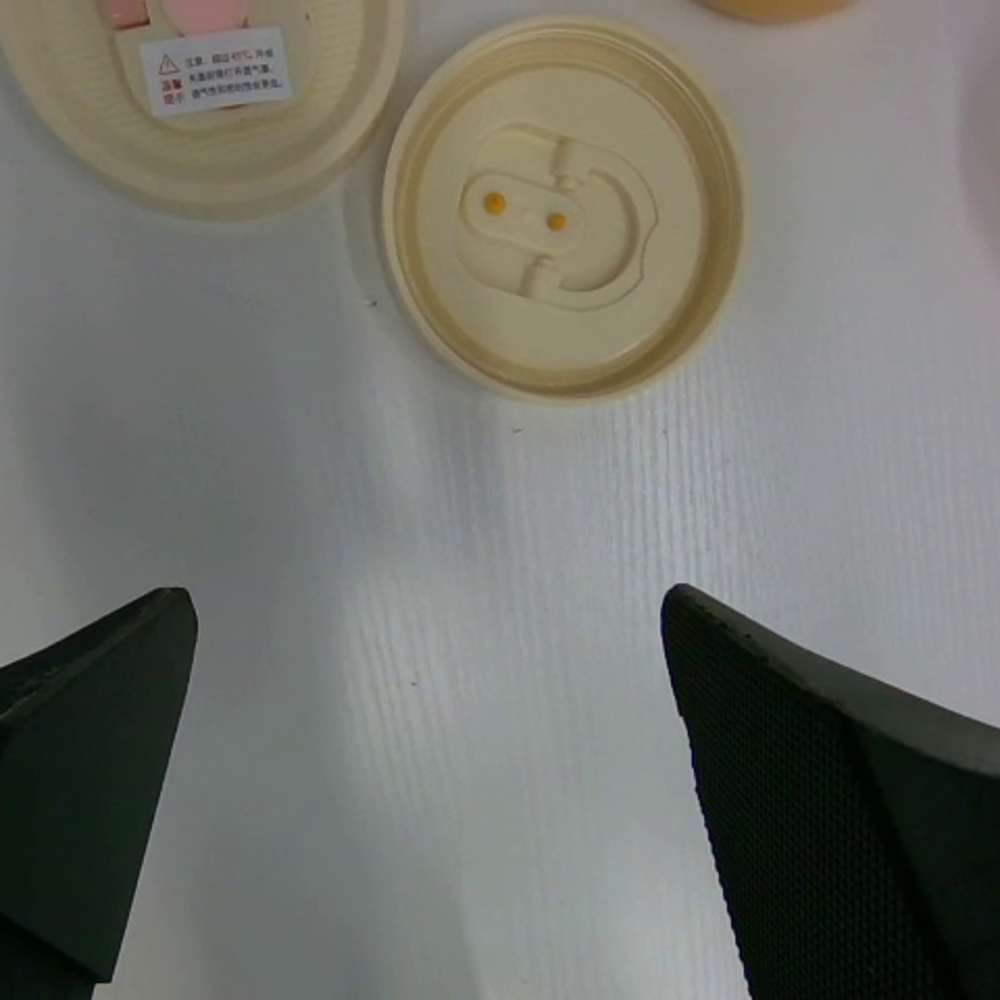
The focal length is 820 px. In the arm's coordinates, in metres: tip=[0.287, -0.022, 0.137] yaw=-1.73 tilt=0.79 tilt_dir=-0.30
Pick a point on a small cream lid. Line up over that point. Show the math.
Small cream lid: at (563, 228)
Where the gripper would land: (374, 528)
Error right in the picture ≈ 0.061 m
Error up in the picture ≈ 0.096 m
Picture right, in the arm's axes = (cos(yaw), sin(yaw)) = (cos(-1.73), sin(-1.73)) = (-0.159, -0.987)
Picture up, in the arm's axes = (-sin(yaw), cos(yaw)) = (0.987, -0.159)
Move = error right · picture right + error up · picture up = 0.061 · (-0.159, -0.987) + 0.096 · (0.987, -0.159) = (0.085, -0.075) m
Goal = tip + move = (0.287, -0.022) + (0.085, -0.075) = (0.372, -0.097) m
Distance to move = √(0.085² + (-0.075)²) = 0.113 m
Already lined up (within 0.02 m)? 0.113 ≥ 0.02, so no
